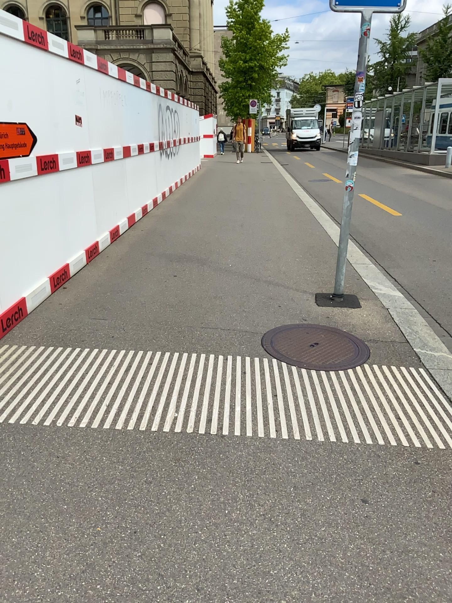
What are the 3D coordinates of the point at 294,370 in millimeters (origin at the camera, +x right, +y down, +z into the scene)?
(436, 454, 3256)

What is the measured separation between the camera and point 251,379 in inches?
122

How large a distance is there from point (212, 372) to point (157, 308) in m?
1.16

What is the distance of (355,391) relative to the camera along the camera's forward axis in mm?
3008

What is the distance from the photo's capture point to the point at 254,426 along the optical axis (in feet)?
8.59

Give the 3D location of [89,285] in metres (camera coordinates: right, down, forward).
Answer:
(-1.27, -0.14, 4.64)

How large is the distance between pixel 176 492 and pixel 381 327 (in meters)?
2.41

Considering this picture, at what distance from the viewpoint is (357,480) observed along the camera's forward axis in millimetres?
2238

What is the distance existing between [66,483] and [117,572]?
0.55m

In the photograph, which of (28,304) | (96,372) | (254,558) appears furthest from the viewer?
(28,304)

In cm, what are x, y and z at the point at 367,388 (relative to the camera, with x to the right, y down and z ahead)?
(85, 54, 304)

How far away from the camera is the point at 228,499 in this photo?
82.3 inches

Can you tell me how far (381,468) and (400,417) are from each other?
1.64 feet

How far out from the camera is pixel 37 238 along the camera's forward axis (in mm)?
4090

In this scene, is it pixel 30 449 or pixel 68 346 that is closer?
pixel 30 449

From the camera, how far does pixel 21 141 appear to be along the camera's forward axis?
145 inches

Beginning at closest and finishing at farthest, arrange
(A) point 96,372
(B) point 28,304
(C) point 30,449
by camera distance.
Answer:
(C) point 30,449
(A) point 96,372
(B) point 28,304

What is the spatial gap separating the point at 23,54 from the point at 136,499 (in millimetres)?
3474

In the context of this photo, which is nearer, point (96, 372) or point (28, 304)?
point (96, 372)

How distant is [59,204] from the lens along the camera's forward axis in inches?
178

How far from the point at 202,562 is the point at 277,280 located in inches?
132

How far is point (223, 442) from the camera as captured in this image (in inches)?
97.5

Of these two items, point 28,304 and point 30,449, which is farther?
point 28,304
